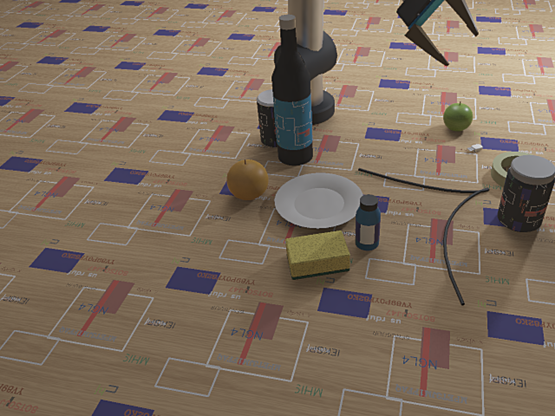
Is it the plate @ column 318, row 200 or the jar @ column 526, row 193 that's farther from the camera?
plate
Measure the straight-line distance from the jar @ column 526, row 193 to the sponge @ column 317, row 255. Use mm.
363
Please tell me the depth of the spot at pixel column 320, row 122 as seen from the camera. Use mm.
1261
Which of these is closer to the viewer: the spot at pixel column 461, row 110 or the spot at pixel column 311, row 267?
spot at pixel column 311, row 267
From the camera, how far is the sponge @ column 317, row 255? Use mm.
869
